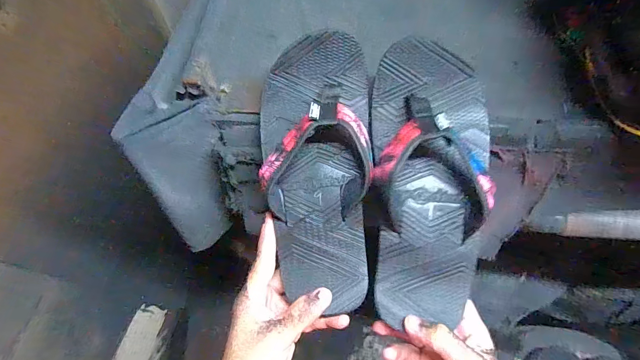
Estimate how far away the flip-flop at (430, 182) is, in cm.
32.1
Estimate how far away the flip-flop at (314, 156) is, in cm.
34.0
